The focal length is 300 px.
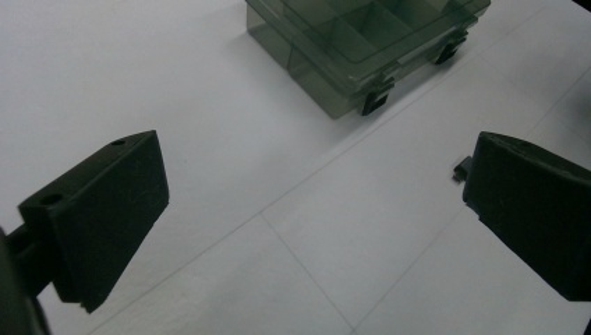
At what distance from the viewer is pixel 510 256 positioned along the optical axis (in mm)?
224

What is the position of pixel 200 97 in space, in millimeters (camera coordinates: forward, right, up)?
(239, -76, 56)

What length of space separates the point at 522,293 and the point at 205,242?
222 mm

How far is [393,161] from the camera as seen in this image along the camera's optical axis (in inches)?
9.65

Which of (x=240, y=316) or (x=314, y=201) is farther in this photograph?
(x=314, y=201)

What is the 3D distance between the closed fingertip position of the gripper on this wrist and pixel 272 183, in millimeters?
112

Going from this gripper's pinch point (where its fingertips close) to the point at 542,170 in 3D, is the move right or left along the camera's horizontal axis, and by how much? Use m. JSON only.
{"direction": "right", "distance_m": 0.051}

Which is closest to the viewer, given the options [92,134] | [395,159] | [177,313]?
[177,313]

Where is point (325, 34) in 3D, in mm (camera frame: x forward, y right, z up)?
(245, 24, 108)

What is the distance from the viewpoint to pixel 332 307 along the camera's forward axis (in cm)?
18.4

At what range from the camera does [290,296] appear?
0.18 m

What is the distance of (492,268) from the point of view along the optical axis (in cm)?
21.7

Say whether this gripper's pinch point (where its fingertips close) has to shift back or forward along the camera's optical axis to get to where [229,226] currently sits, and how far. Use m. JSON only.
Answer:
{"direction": "forward", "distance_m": 0.088}

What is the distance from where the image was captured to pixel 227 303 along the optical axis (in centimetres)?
17.5

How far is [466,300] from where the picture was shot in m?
0.20

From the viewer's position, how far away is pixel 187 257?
18.2 cm

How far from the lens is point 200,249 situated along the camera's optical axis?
0.19 meters

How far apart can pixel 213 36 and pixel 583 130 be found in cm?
37.9

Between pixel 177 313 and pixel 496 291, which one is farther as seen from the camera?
pixel 496 291

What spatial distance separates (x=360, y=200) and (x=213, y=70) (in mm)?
161

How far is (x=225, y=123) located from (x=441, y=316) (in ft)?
0.66

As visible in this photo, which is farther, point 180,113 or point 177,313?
point 180,113

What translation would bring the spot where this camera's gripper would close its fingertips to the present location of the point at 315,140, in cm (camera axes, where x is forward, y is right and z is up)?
(13.2, 1.1, 1.7)

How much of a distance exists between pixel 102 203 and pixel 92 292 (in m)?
0.02

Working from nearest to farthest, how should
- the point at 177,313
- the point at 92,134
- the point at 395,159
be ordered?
1. the point at 177,313
2. the point at 92,134
3. the point at 395,159

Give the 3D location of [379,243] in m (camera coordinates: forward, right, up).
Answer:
(0.210, 0.058, -0.053)

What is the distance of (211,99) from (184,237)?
111mm
